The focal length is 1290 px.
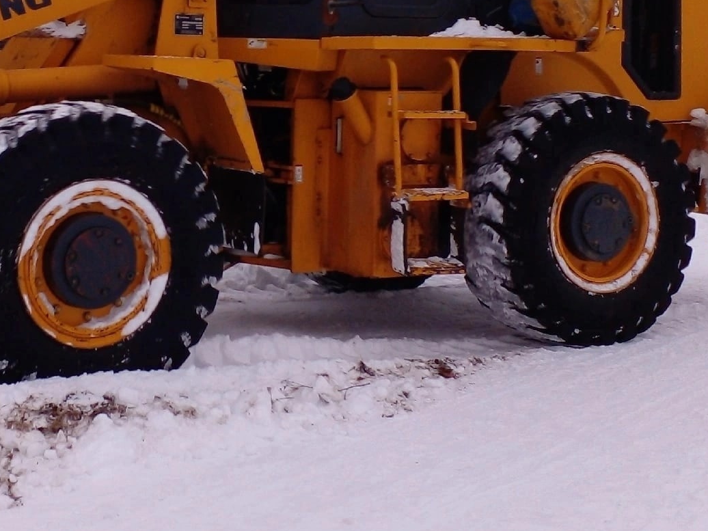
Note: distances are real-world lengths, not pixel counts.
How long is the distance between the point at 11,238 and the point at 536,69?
3.34 meters

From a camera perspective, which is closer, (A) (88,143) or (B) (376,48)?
(A) (88,143)

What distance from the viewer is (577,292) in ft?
21.2

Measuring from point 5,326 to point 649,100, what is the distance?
4.12 metres

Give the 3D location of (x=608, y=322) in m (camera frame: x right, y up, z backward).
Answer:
(1.24, -0.27, -6.59)

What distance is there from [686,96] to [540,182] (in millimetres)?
1740

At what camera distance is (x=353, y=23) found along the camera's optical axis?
6.10 metres

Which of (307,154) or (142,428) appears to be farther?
(307,154)

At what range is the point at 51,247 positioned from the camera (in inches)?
195

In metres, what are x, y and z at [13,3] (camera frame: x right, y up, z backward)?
(-1.44, 1.10, -5.27)

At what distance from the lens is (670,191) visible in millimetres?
6821

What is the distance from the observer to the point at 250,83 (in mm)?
6477

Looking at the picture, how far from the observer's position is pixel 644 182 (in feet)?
22.1

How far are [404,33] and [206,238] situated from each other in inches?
65.5

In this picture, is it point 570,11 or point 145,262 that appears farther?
point 570,11

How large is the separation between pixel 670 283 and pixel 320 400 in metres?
2.50

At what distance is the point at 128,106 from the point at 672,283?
2926 mm

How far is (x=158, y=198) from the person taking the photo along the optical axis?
518 cm

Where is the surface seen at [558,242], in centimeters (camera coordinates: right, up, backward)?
(99, 12, -647)

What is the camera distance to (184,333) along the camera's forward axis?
529 cm

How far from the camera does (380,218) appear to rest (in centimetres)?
615
